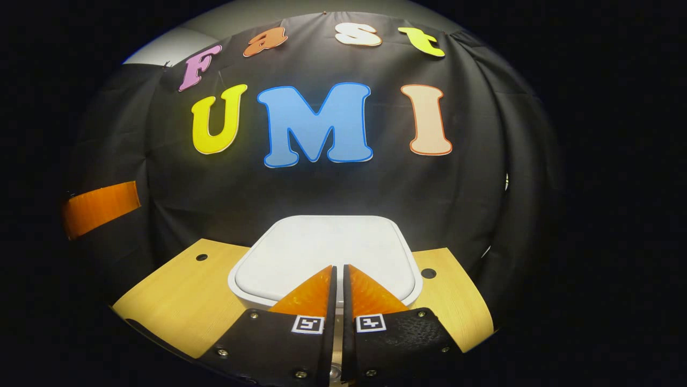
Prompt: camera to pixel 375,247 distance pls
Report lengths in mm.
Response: About 202 mm.

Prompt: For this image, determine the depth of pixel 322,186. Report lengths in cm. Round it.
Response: About 49 cm.

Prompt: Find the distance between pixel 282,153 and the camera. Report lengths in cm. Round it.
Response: About 46 cm.

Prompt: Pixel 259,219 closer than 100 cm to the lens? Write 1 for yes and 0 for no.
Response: 1

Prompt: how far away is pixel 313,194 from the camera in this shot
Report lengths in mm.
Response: About 494 mm.

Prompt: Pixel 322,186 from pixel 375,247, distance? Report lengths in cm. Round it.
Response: About 32 cm.

